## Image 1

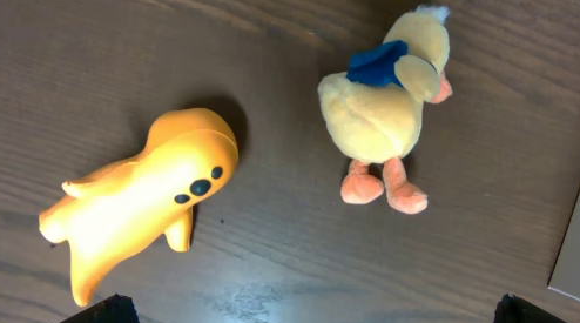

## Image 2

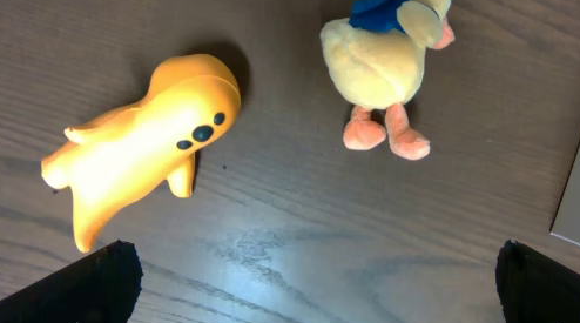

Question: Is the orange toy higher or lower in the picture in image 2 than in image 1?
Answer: higher

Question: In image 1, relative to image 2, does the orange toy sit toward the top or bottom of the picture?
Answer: bottom

